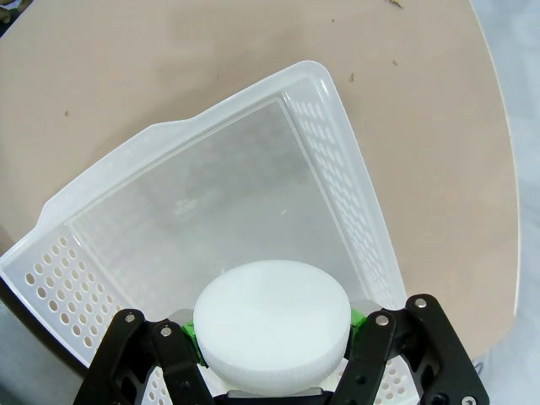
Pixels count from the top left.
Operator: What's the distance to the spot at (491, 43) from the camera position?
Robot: About 20.9 centimetres from the camera.
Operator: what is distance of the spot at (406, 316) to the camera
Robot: Roughly 10.3 centimetres.
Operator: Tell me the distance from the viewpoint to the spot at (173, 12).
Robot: The depth is 15.6 centimetres.
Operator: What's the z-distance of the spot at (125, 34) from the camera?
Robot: It's roughly 15.7 centimetres from the lens.
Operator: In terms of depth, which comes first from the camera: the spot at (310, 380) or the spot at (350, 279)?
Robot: The spot at (310, 380), it seems.
